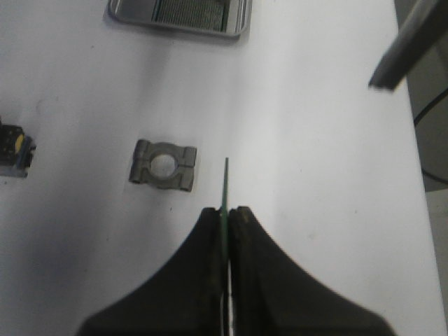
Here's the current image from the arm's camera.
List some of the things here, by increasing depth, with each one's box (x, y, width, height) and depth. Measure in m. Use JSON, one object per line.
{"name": "black plastic part", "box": [78, 209, 146, 127], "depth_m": 0.065}
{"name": "black plastic part", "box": [229, 207, 165, 129], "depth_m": 0.065}
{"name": "gray metal bracket", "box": [129, 139, 68, 53], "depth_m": 0.292}

